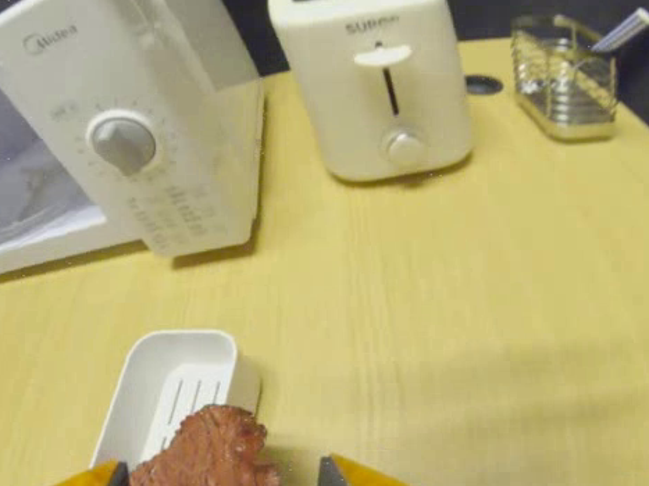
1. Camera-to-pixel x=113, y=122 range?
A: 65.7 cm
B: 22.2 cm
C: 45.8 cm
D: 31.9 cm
B
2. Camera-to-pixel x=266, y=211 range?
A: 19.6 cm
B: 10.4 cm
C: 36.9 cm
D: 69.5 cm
C
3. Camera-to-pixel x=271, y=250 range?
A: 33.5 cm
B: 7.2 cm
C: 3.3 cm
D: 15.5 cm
A
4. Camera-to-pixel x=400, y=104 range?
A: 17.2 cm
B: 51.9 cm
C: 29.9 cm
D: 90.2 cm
C
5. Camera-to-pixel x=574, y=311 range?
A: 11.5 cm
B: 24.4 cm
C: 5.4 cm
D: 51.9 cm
B
